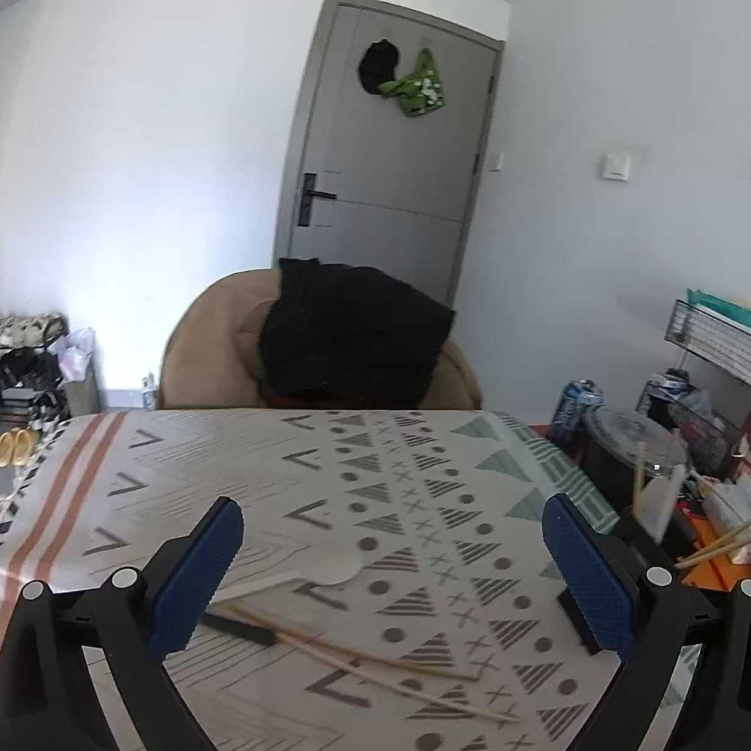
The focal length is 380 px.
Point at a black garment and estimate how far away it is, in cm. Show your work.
Position in the image: (355, 344)
Edges: (266, 318), (437, 356)
Size in pixels = sqrt((437 - 266)**2 + (356 - 318)**2) = 175 px
Physical size ~ 26.9 cm
Distance = focal length * physical size / size in pixels = 380 * 26.9 / 175 = 58.4 cm
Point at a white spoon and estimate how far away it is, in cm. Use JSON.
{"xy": [330, 568], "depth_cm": 29.0}
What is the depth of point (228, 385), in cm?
50.2
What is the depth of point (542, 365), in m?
1.250
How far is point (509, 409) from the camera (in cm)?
142.4
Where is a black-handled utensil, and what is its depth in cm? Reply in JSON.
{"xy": [238, 627], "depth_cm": 22.1}
